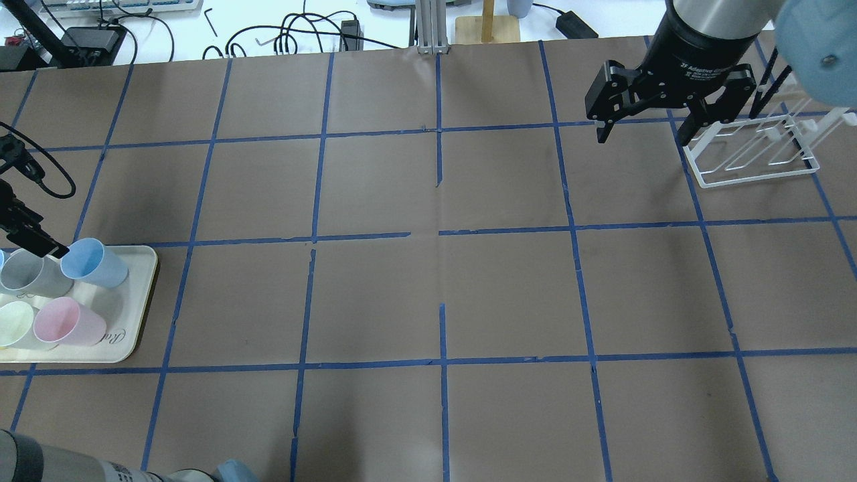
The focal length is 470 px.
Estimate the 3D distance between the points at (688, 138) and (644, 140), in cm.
45.5
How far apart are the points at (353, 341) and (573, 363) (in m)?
0.370
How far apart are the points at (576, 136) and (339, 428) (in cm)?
70.7
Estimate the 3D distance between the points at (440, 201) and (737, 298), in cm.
54.8
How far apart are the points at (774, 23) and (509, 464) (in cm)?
64.8
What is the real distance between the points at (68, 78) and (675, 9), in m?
1.297
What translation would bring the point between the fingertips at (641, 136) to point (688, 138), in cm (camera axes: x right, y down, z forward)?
4.3, 0.6, -2.1
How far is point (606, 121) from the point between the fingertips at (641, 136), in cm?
6.7
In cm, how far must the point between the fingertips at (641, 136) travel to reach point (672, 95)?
8.4
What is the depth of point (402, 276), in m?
0.853
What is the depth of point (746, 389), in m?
0.741
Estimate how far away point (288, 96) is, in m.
1.042
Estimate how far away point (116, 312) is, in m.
0.849
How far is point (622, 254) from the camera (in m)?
0.846
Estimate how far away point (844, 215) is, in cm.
85.6
